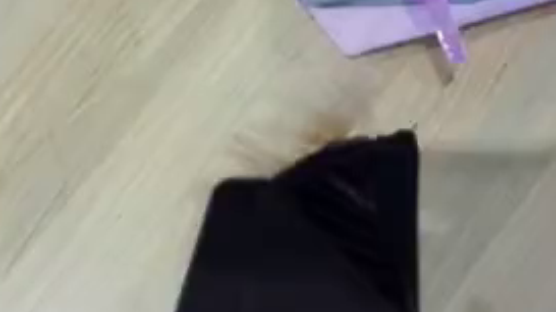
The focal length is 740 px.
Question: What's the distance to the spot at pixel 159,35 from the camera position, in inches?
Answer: 15.9 in

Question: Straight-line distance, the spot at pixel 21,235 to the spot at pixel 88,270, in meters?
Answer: 0.039 m

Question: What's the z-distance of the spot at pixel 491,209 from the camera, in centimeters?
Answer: 36.6 cm

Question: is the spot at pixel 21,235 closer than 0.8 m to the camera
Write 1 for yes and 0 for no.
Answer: 1

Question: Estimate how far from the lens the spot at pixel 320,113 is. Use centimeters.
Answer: 38.6 cm

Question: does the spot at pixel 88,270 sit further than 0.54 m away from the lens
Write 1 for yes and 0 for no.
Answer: 0

